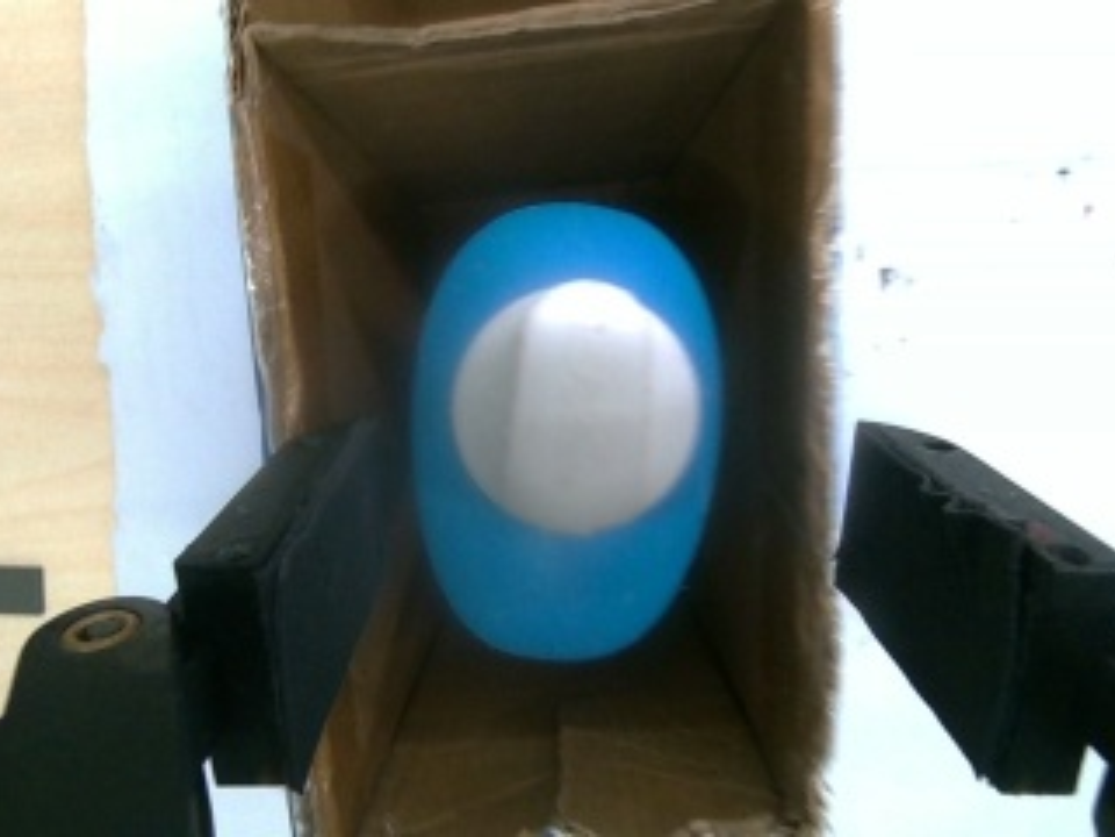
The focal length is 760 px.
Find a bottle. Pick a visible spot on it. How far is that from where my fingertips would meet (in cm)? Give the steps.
Where the fingertips would meet: pixel (601, 469), depth ≈ 11.4 cm
Bottle: pixel (566, 437), depth ≈ 9.9 cm
Forward = object depth − fingertip depth = 9.9 − 11.4 = -1.5 cm
Right of the fingertips ≈ -0.6 cm
Down from the fingertips ≈ -0.5 cm
Straight-line distance = √(forward² + right² + down²) = √((-1.5)² + (-0.6)² + (-0.5)²) = 1.7 cm
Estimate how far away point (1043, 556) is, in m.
0.068
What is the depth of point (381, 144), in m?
0.191
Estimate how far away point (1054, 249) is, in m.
0.286
